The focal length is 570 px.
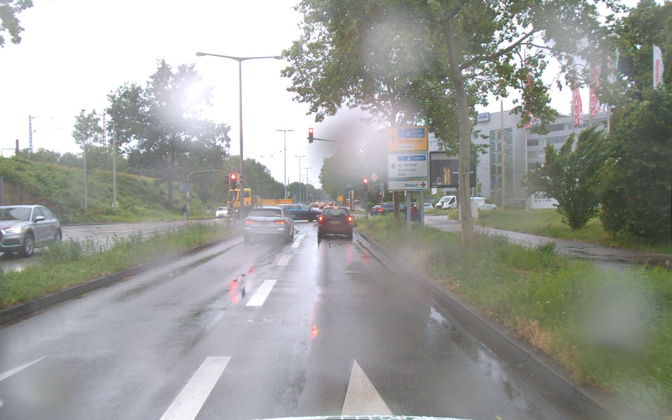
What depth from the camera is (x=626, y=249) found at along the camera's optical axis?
17.5 metres

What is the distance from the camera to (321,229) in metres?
26.7

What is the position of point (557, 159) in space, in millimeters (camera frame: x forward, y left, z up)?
(24974, -9544, 1986)

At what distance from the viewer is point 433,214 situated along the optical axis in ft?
87.9

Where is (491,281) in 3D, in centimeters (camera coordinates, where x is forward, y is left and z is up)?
(991, -264, -126)

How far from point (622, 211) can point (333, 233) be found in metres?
12.7

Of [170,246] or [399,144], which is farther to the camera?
[399,144]

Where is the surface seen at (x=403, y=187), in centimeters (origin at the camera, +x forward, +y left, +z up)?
(2688, -292, 89)

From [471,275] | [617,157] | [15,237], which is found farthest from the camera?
[617,157]

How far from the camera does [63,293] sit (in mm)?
8869

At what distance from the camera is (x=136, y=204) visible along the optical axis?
2832 inches

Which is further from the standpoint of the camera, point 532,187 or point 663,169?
point 532,187

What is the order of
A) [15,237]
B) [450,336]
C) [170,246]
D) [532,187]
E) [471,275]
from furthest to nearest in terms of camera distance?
[532,187], [450,336], [15,237], [170,246], [471,275]

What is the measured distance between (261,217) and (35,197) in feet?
123

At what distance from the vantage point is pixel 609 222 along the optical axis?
2187cm

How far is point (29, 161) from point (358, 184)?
47.4 metres

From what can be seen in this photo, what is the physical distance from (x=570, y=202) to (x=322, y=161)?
11.9 meters

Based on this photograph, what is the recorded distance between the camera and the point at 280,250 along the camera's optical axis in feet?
72.8

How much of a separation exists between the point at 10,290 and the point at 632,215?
699 inches

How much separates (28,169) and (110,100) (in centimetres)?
2705

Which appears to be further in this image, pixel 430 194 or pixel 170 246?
pixel 430 194

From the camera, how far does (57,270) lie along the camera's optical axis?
419 inches

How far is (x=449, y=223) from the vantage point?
87.5 feet
